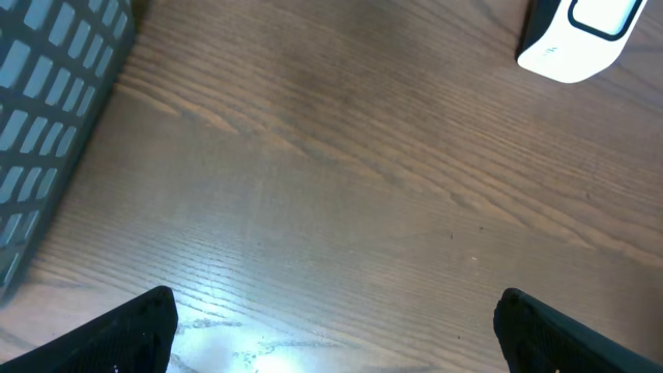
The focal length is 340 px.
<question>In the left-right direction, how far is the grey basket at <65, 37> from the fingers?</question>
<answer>Just about 17.5cm left.</answer>
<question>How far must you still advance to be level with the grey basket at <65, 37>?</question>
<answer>Roughly 16.7cm ahead of the tips.</answer>
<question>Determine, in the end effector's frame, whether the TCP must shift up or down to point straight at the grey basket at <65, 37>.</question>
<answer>It's up.</answer>
